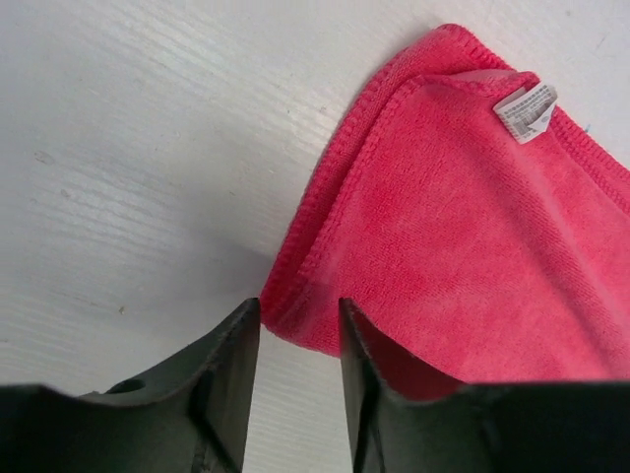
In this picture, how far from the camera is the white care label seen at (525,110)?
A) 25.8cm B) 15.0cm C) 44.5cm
B
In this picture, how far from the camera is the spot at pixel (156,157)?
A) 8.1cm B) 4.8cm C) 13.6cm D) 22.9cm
C
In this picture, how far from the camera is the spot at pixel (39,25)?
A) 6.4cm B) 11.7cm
B
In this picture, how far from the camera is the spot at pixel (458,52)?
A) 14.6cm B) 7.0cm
A
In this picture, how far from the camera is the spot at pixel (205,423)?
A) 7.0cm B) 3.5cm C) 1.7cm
A
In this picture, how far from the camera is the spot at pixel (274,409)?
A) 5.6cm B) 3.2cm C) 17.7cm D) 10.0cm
C
